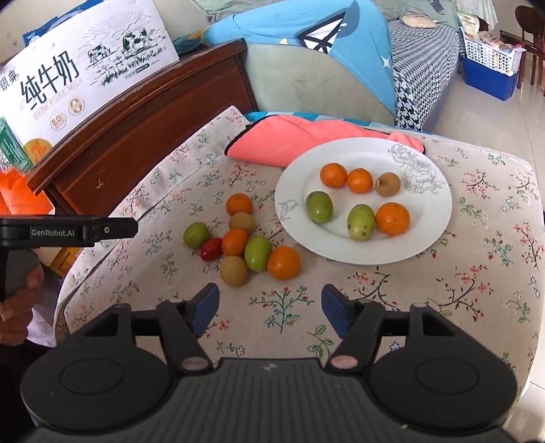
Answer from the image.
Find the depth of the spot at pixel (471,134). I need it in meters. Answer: 0.783 m
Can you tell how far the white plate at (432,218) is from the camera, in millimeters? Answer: 220 mm
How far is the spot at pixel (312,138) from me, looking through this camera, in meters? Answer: 0.353 m
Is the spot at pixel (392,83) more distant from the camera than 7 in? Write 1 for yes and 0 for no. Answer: 1
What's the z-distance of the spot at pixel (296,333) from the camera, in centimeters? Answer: 20.0 cm
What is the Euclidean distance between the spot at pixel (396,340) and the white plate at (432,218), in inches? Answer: 5.1 in
